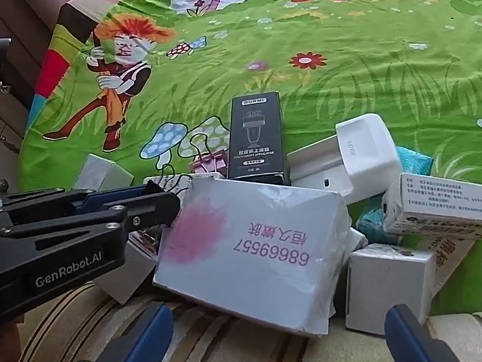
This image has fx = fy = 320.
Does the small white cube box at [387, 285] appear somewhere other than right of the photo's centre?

no

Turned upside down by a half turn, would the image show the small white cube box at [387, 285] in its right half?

no

